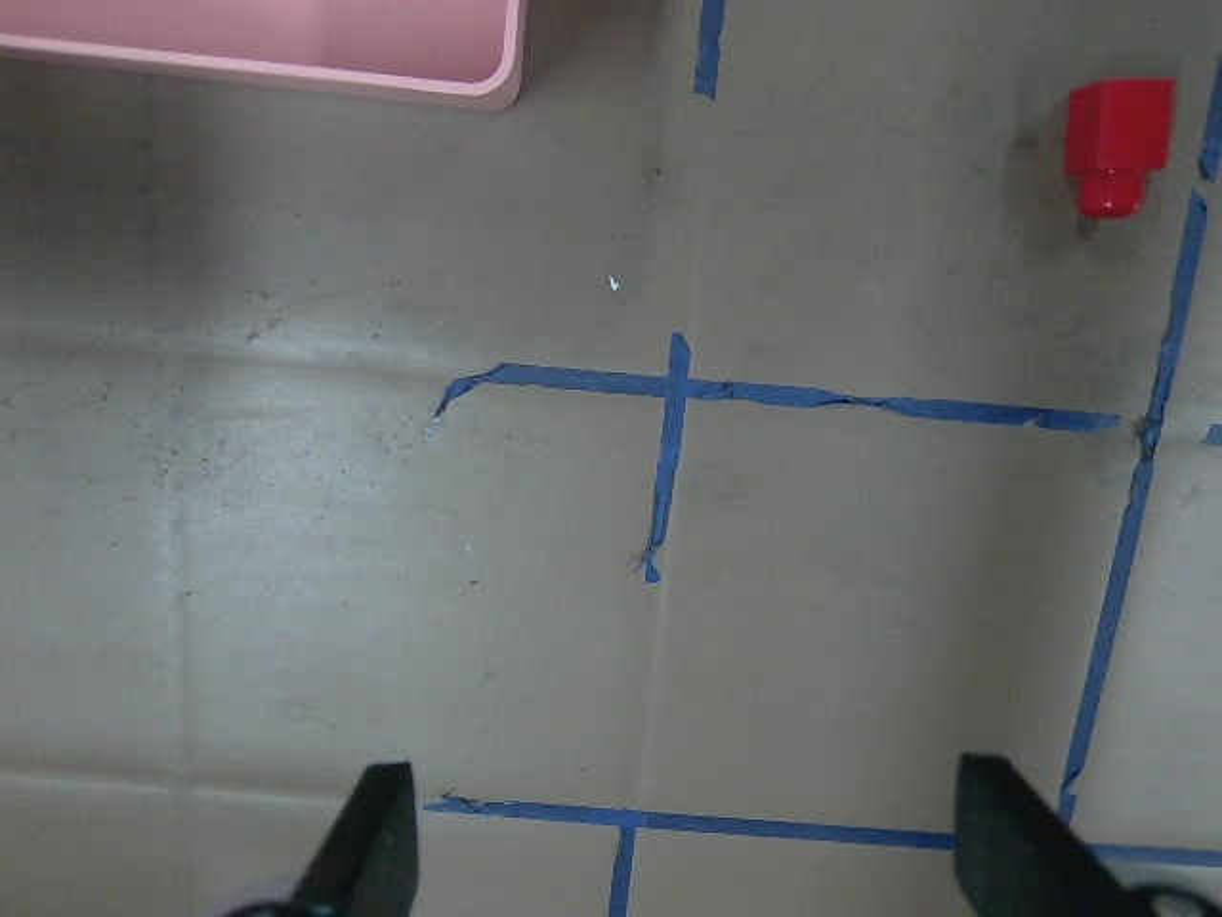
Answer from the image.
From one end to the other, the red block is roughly 0.06 meters.
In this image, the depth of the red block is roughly 0.38 meters.
